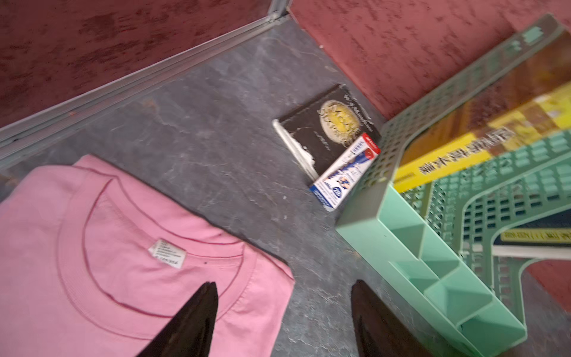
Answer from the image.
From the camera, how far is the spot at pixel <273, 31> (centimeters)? The camera is 44.3 centimetres from the spot at pixel <273, 31>.
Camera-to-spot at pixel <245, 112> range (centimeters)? Close to 33.8 centimetres.
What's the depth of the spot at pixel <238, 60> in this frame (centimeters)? 37.0 centimetres from the camera.
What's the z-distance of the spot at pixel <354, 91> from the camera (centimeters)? Approximately 50.1 centimetres.
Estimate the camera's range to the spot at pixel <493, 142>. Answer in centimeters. Approximately 22.7 centimetres.
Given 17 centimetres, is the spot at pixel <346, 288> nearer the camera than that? no
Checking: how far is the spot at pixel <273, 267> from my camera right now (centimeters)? 25.6 centimetres from the camera.
